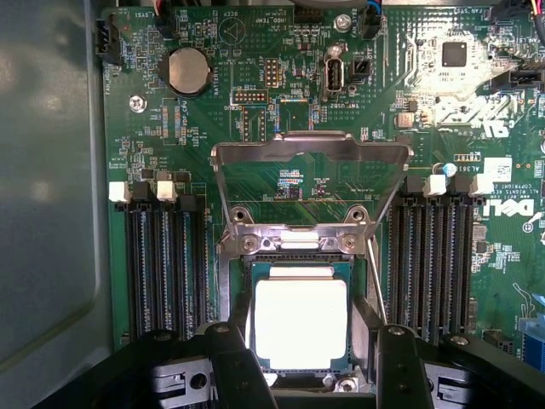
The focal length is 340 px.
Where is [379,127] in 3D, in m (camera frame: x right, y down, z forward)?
(0.050, -0.038, 0.155)

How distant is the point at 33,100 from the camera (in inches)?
4.47

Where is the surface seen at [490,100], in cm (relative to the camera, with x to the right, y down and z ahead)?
(10.2, -5.0, 15.4)

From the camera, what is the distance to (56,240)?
12.6 centimetres

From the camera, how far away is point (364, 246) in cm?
15.5

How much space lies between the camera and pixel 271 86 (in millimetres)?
154

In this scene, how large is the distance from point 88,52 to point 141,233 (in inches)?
3.29

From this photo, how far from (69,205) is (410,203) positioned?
0.465 feet

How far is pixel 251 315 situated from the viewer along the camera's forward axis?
0.144 metres

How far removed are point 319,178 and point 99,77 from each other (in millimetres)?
112

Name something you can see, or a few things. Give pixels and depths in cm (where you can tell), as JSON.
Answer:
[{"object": "socket", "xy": [224, 285], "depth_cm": 15.9}, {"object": "chip", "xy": [301, 322], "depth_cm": 14.6}, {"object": "cover", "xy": [310, 148]}]

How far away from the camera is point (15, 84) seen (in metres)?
0.105

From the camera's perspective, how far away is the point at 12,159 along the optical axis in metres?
0.104

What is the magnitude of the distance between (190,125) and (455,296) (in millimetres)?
148

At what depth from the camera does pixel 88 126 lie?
0.147 m
